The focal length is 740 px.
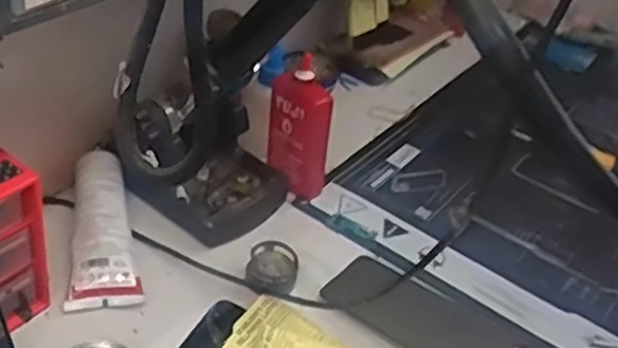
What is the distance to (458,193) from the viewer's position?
0.692 meters

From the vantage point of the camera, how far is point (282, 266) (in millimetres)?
569

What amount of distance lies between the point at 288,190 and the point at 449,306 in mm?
169

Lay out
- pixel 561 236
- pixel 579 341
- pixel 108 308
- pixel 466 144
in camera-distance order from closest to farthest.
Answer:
pixel 108 308, pixel 579 341, pixel 561 236, pixel 466 144

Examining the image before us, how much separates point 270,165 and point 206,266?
13.1 cm

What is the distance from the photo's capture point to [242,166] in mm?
649

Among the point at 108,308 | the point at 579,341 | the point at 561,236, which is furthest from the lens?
the point at 561,236

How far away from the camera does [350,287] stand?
0.573 metres

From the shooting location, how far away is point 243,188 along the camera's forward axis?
0.639 m

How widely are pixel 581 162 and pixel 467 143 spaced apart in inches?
15.63

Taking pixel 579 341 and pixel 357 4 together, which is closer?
pixel 579 341

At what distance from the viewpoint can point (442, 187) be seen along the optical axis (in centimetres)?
69.7

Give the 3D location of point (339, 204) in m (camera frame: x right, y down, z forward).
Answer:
(0.026, 0.027, 0.652)

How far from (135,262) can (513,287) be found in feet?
0.971

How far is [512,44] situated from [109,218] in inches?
12.83

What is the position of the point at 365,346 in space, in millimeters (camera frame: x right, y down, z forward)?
(40, 125, 540)

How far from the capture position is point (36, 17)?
0.352 metres

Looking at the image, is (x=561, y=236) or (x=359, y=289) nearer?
(x=359, y=289)

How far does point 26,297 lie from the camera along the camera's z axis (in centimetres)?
50.8

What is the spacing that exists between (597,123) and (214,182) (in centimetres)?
43.8

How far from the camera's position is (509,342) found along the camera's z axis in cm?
55.2

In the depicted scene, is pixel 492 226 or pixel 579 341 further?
pixel 492 226

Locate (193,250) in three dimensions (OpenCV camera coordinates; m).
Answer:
(-0.092, 0.060, 0.579)
